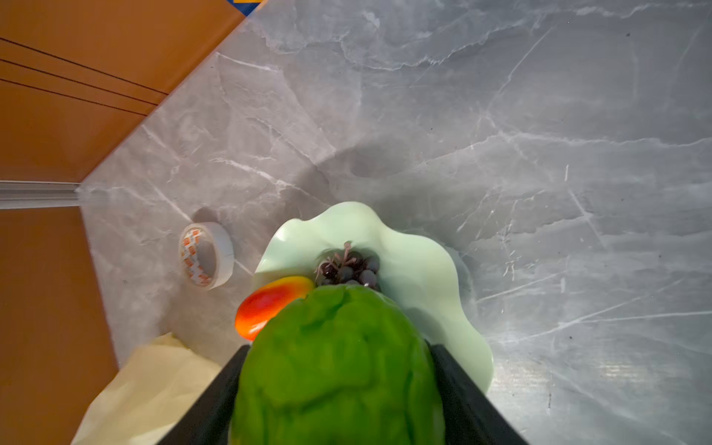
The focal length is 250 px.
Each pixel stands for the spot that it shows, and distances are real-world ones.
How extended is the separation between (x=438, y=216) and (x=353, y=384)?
196 millimetres

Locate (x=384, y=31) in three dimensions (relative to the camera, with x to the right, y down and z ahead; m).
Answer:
(0.037, -0.171, 0.247)

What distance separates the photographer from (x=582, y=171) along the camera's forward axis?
0.191 meters

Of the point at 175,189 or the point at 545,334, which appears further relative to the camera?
the point at 175,189

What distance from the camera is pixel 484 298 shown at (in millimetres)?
226

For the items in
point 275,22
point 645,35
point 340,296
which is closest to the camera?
point 340,296

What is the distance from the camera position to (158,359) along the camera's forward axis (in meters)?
0.301

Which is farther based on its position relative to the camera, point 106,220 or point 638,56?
point 106,220

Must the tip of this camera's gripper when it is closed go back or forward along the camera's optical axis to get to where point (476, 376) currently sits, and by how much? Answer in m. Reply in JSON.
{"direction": "forward", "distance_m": 0.113}

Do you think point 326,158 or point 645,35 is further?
point 326,158

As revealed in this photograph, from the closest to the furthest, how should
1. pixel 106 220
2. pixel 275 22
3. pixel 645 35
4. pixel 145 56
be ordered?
pixel 645 35 < pixel 275 22 < pixel 145 56 < pixel 106 220

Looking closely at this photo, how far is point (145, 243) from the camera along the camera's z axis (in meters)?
0.463

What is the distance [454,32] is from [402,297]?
23.5 cm

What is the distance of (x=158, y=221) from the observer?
0.439 metres

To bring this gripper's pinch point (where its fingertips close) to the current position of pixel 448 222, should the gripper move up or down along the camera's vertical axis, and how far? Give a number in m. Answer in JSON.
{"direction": "up", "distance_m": 0.045}

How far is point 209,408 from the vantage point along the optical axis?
0.063 meters

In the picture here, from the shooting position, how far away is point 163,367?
0.963ft

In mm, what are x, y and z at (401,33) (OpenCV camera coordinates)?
(52, -164, 240)

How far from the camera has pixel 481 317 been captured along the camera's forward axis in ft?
0.749

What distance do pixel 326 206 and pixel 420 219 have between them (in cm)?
10.7

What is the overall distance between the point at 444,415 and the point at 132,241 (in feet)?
1.962

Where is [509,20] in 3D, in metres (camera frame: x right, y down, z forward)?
(0.132, -0.149, 0.203)

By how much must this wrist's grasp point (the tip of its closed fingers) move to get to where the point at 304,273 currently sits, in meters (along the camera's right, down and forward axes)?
(-0.045, 0.007, 0.169)

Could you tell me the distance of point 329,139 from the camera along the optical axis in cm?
28.1

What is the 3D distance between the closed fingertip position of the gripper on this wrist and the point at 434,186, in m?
0.182

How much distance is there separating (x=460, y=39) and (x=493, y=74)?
0.042 m

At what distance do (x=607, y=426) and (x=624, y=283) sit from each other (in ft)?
0.354
